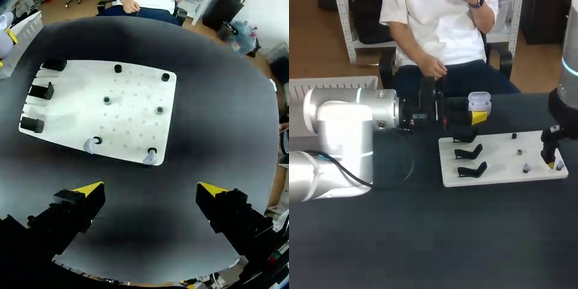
The range from the camera to the point at (169, 124) is 0.190 m.
Measured point to point, the white board seen at (132, 96) and the point at (145, 205) are 0.172 m apart.
The actual distance between the point at (166, 225) and the point at (168, 239) is close to 0.041 m.
The actual distance between the point at (58, 185) and the point at (151, 128) is close to 0.188 m.
By my estimate, the white board seen at (132, 96) is 0.187 m from the camera.
The picture puts the point at (145, 205) at a depth of 0.188 m.
From where the picture was taken, the point at (166, 225) is about 0.190 m away.
